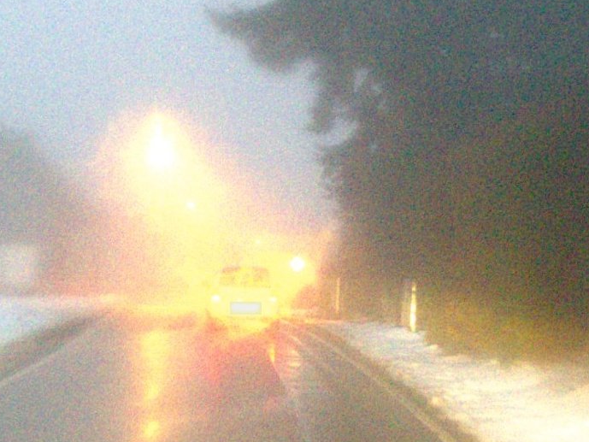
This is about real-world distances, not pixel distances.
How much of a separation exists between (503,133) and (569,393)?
319 centimetres

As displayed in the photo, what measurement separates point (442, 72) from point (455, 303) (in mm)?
15418

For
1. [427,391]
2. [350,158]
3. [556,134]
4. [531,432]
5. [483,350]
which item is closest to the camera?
[531,432]

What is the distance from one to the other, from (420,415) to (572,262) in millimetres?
2158

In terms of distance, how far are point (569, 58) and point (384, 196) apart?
5.75 m

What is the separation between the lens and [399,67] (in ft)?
112

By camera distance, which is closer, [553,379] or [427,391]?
[553,379]

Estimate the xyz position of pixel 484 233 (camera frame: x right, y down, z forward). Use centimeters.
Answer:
(248, 16, 1792)

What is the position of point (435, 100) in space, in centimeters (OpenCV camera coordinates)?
(365, -296, 3563)

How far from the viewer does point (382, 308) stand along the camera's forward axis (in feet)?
111

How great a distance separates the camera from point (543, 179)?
1395cm

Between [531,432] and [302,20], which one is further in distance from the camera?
[302,20]

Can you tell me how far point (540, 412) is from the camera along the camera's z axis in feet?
45.4

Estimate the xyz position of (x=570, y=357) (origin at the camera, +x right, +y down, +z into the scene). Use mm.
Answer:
(2825, 1329, 13993)

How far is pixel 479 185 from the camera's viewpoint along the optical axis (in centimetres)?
1788

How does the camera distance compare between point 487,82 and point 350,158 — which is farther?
point 350,158

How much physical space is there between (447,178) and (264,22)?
20472 millimetres

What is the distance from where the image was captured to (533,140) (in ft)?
46.0

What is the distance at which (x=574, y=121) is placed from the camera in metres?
12.7

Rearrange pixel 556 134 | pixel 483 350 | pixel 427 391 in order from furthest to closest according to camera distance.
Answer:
pixel 483 350 → pixel 427 391 → pixel 556 134

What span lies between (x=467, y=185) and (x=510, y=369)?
2.43 metres

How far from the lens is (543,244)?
46.1 feet

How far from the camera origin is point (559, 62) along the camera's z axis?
2749cm
